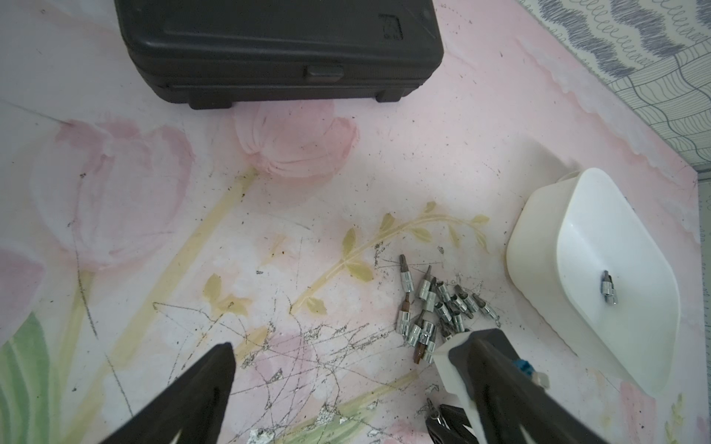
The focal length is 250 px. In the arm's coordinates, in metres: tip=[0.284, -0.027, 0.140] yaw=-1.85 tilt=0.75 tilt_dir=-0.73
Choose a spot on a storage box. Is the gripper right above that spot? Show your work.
Storage box: pixel (539, 276)
Spot straight below the gripper: (296, 309)
Offset right in the picture ≈ 0.240 m
Offset up in the picture ≈ 0.022 m
Picture right, in the arm's axes = (cos(yaw), sin(yaw)) = (cos(-1.85), sin(-1.85)) = (-0.276, -0.961)
Picture up, in the arm's axes = (-sin(yaw), cos(yaw)) = (0.961, -0.276)
Move = offset right × picture right + offset up × picture up = 0.240 × (-0.276, -0.961) + 0.022 × (0.961, -0.276) = (-0.045, -0.237) m
Goal = tip + move = (0.284, -0.027) + (-0.045, -0.237) = (0.239, -0.264) m
Distance to move = √((-0.045)² + (-0.237)²) = 0.241 m
Lined up (within 0.02 m)? 0.241 ≥ 0.02, so no
